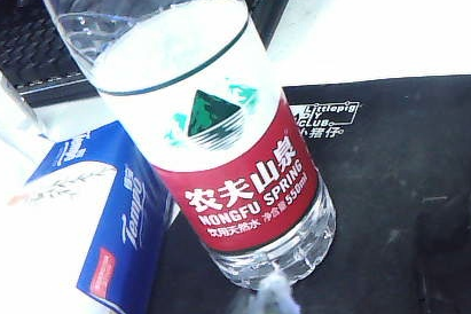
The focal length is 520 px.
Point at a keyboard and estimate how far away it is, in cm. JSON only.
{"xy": [14, 33], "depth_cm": 57.2}
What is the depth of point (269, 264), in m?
0.23
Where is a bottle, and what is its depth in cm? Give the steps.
Position in the image: (143, 1)
Opposite edges: (89, 79), (242, 0)
Span in pixels = √((242 - 89)² + (79 - 0)²) = 172 px
Physical span ≈ 5.7 cm
Distance from the camera = focal length × physical span / span in pixels = 520 × 5.7 / 172 = 17.2 cm
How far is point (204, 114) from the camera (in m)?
0.18
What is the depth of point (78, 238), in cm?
23.8
